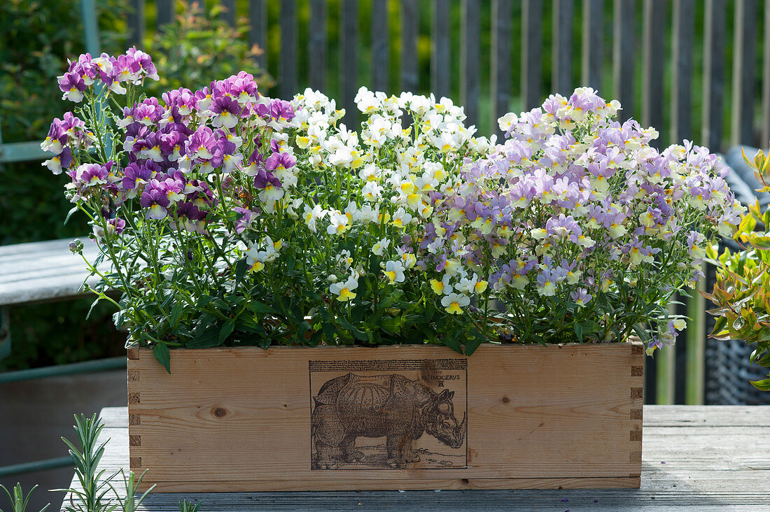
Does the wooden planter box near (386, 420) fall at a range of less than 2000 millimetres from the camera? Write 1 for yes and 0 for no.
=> 1
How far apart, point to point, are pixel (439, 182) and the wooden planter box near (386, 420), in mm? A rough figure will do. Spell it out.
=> Two hundred thirty-five millimetres.
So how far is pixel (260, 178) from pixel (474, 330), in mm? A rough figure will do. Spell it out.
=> Two hundred forty-eight millimetres.
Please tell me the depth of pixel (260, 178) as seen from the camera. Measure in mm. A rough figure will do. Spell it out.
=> One thousand seventy-five millimetres.
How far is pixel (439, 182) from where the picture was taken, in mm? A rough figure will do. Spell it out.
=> One thousand one hundred nine millimetres.
